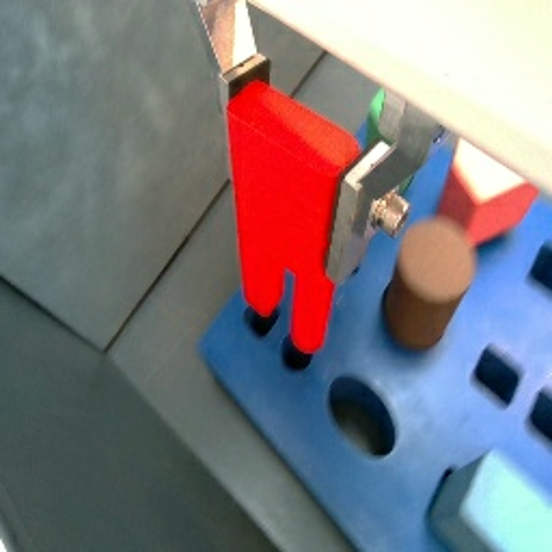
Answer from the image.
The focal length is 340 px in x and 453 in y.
What depth does the camera see the spot at 240,402 at?
(A) 22.2 centimeters (B) 85.4 centimeters (C) 54.5 centimeters (D) 34.8 centimeters
Answer: (A) 22.2 centimeters
I'd like to know which is nearer the camera: the spot at 221,240 or the spot at 322,464.
(A) the spot at 221,240 (B) the spot at 322,464
Answer: (B) the spot at 322,464
Which is closest to the camera between the spot at 223,479 and the spot at 363,167?
(A) the spot at 363,167 (B) the spot at 223,479
Answer: (A) the spot at 363,167
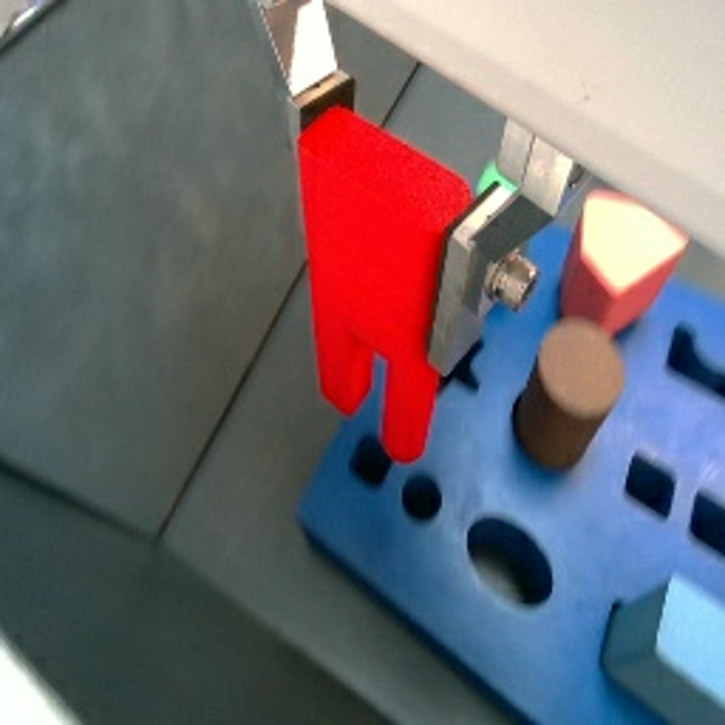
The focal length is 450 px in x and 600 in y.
What depth does the camera see the spot at 26,259 at?
(A) 40.9 centimeters (B) 26.3 centimeters
Answer: (B) 26.3 centimeters
I'd like to know which is nearer the camera: the spot at 448,86 or the spot at 346,562.
(A) the spot at 448,86 (B) the spot at 346,562
Answer: (B) the spot at 346,562
Which is closest to the camera between the spot at 380,324 and the spot at 397,24?
(A) the spot at 397,24 (B) the spot at 380,324
Answer: (A) the spot at 397,24
